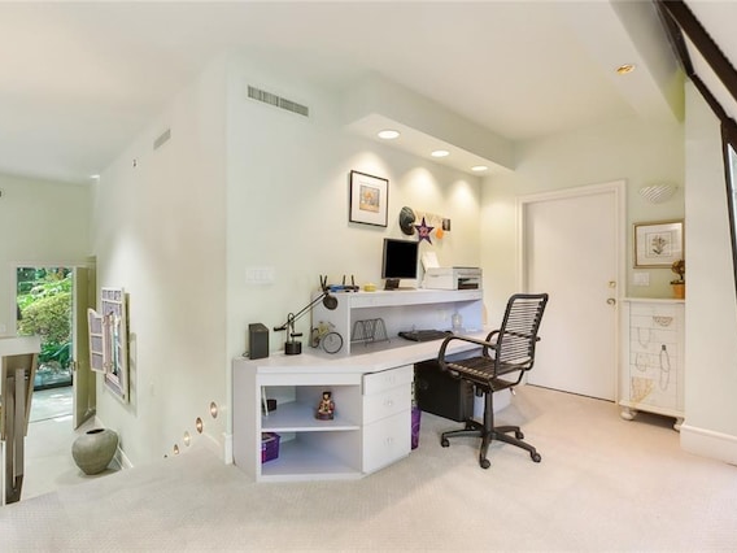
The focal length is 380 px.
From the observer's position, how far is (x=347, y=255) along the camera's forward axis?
314cm

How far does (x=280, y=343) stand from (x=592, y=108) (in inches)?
128

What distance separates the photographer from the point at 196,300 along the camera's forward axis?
2.79 m

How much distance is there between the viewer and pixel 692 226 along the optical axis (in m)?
2.61

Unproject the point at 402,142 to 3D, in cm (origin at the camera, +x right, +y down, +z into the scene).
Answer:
(30, -117, 333)

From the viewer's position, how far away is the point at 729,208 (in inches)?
95.0

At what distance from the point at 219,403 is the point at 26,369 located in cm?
104

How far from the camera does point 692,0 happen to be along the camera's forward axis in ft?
5.25

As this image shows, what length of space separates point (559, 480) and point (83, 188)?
699cm

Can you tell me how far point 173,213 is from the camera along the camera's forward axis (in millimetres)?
3158

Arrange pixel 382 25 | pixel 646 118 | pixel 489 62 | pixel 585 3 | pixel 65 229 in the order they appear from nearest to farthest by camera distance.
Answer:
1. pixel 585 3
2. pixel 382 25
3. pixel 489 62
4. pixel 646 118
5. pixel 65 229

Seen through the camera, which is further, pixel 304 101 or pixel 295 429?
pixel 304 101

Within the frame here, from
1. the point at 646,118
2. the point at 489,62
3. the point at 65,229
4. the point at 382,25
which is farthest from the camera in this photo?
the point at 65,229

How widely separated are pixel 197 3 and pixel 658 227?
3749 mm

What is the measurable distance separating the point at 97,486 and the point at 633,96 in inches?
165

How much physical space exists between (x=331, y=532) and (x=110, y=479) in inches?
54.5

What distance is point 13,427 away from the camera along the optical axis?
1793 millimetres

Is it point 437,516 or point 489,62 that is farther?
point 489,62

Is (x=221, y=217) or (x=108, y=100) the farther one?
(x=108, y=100)

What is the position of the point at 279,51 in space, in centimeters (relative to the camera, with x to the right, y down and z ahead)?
(-57, -143, 245)

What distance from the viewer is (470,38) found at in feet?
7.56

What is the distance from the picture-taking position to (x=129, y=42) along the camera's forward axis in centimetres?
233

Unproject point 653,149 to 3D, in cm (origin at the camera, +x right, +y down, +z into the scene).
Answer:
(248, -110, 334)
